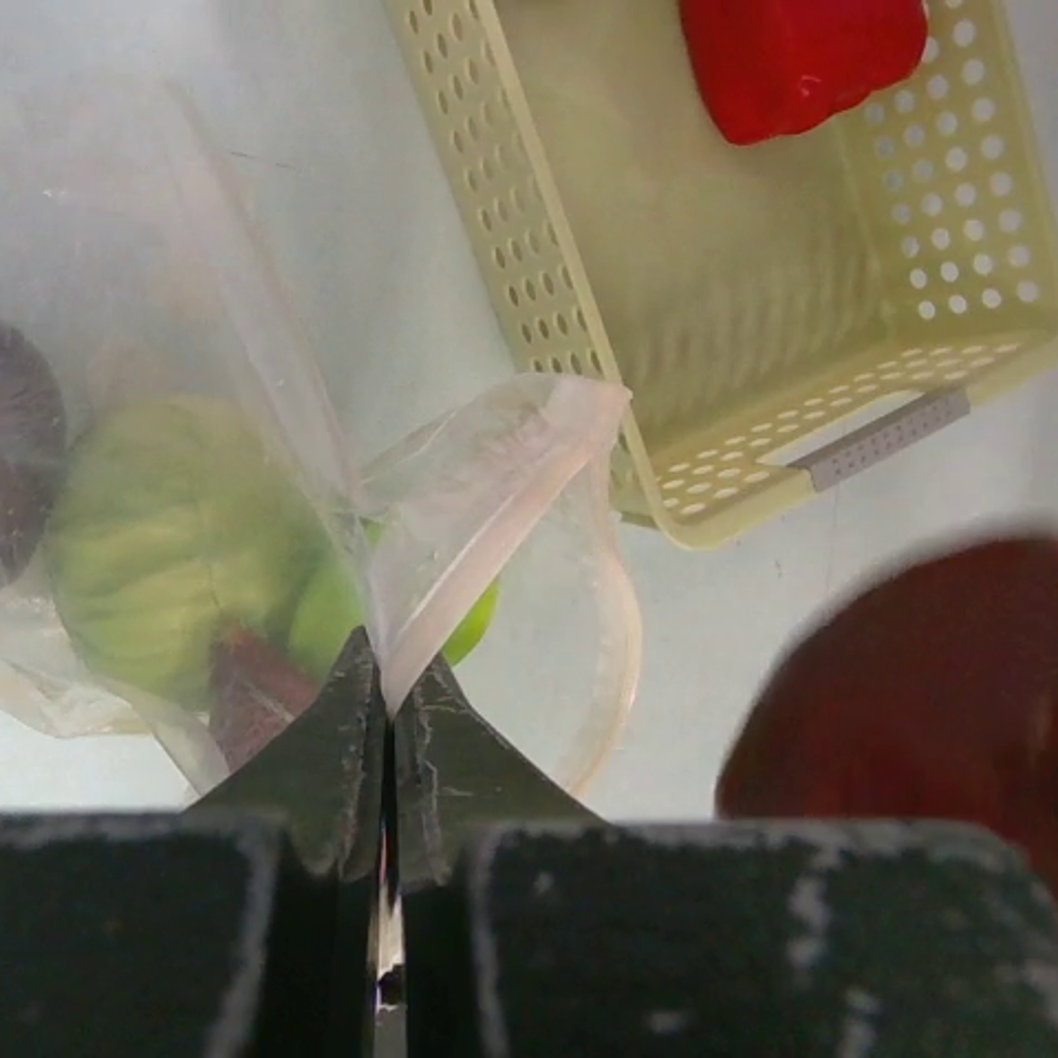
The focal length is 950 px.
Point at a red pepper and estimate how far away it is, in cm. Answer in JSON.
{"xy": [792, 56], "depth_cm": 36.1}
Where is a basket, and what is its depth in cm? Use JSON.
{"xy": [810, 281], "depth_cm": 42.8}
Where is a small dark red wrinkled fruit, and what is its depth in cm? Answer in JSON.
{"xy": [1026, 695], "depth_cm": 14.6}
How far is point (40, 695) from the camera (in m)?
0.328
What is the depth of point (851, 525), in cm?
45.2
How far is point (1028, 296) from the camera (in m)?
0.382
